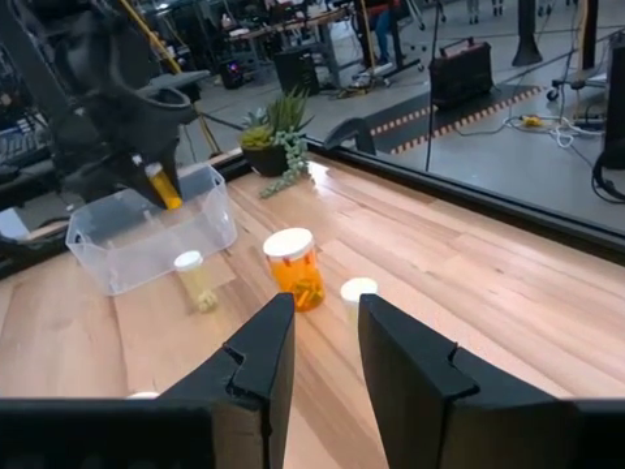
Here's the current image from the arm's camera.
Gripper aimed at the white cap @ 289,242, within 1.6 inches? Answer yes or no.
Answer: No.
If the gripper moves 9 inches in the direction it points, is it still short of the white-capped amber medicine bottle @ 188,265, or not? Answer yes or no.
Answer: Yes.
how far ahead along the gripper direction is the white cap @ 289,242
(Unit: inches) Round it.
Answer: 10 inches.
The white-capped amber medicine bottle @ 188,265, left or right of the fingertips, and how much in inches? Round it.
Answer: Left: 5 inches.
